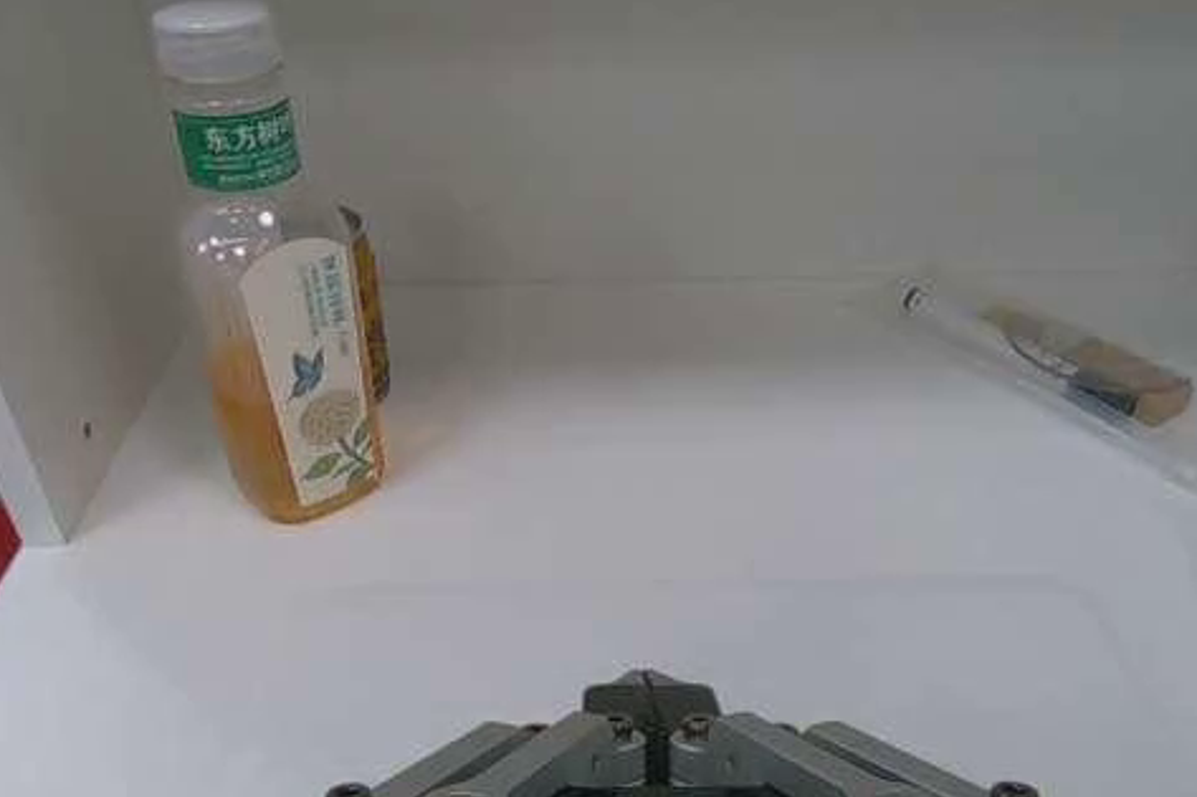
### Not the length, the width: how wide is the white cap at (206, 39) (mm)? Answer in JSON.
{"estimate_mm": 25}

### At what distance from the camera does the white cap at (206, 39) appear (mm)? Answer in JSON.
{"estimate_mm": 302}

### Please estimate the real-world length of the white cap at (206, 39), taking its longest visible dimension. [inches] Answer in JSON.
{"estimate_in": 1.4}

